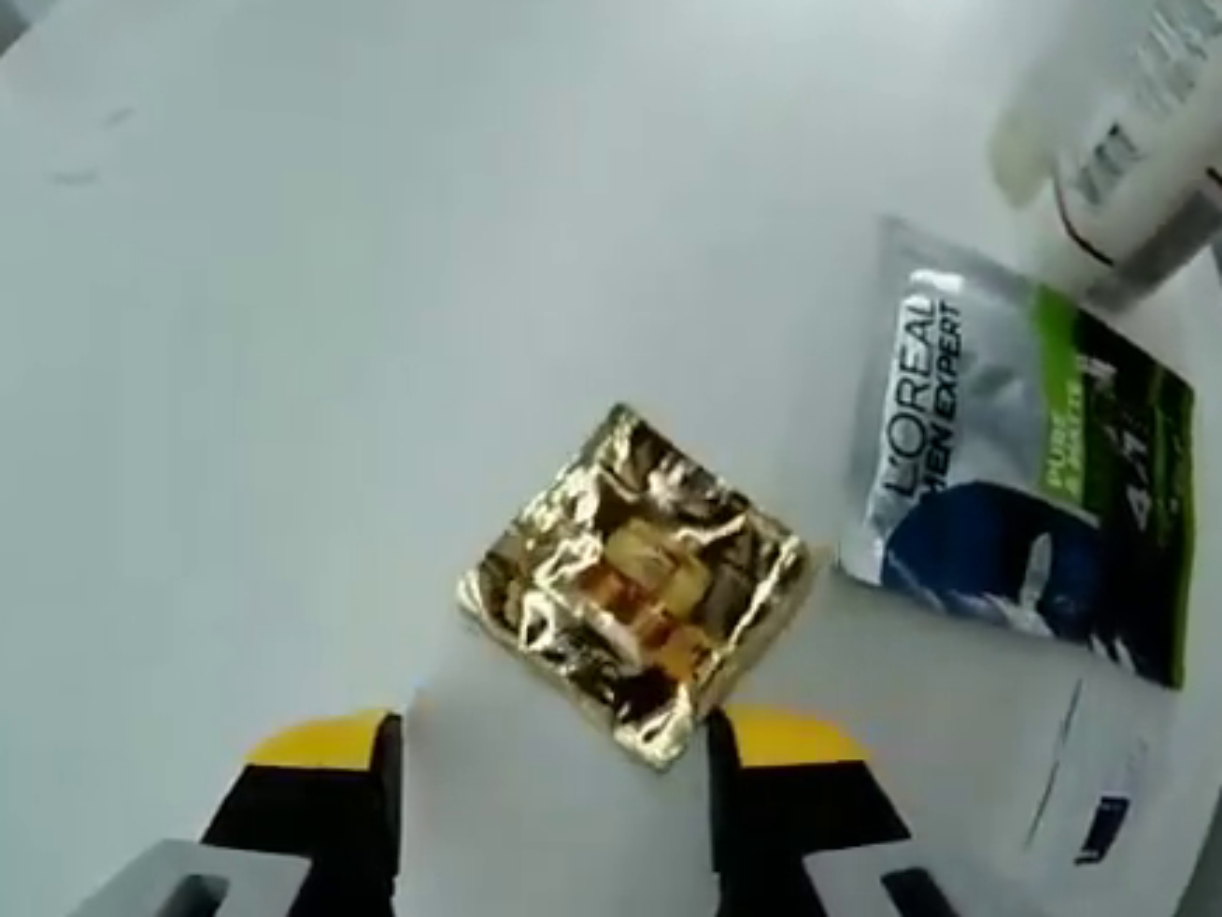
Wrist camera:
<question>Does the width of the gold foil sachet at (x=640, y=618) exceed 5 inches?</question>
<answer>No.</answer>
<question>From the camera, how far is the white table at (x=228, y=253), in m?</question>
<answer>0.176 metres.</answer>
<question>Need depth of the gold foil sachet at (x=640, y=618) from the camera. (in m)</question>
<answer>0.130 metres from the camera.</answer>
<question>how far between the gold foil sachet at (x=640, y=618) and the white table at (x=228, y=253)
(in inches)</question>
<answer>That's roughly 6.9 inches.</answer>
